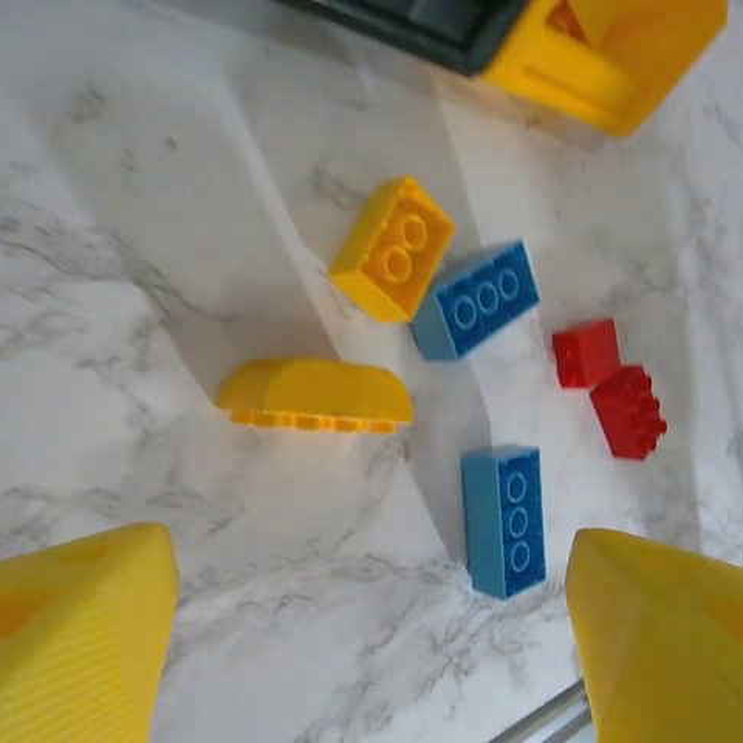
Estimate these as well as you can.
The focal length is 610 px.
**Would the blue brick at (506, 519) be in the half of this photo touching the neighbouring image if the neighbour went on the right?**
yes

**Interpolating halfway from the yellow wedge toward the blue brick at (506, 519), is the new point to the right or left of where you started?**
right

